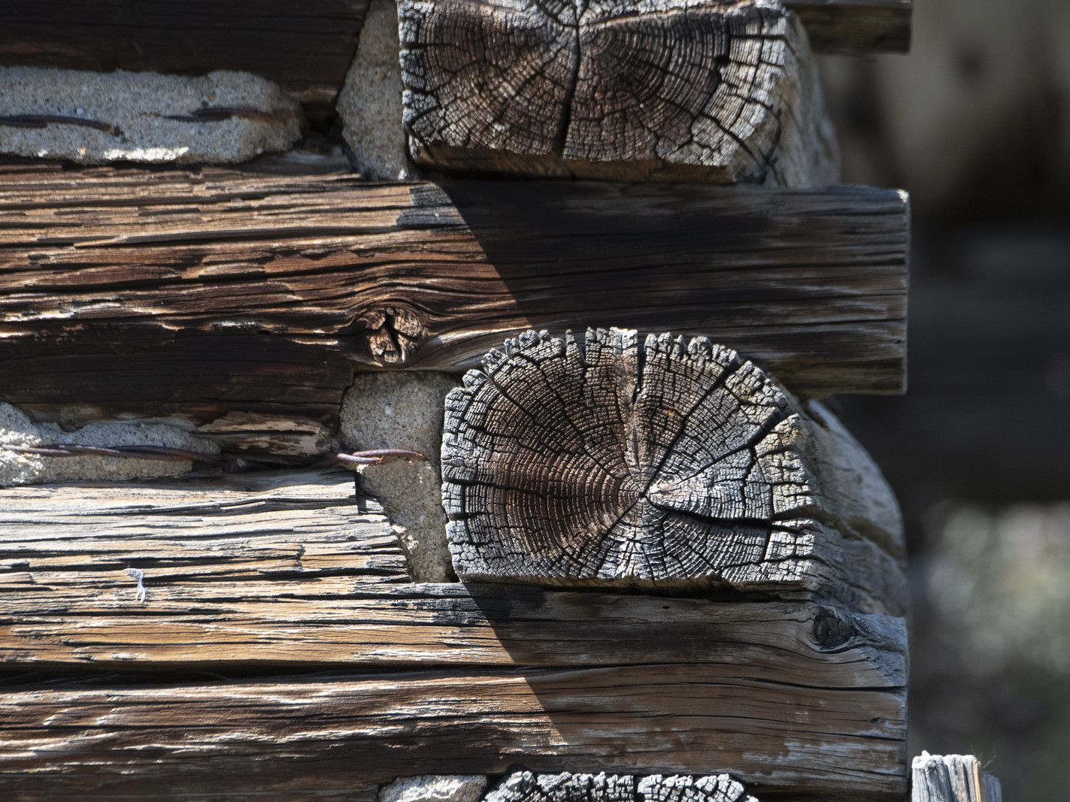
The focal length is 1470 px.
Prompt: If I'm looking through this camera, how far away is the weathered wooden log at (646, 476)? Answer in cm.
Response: 93.2 cm

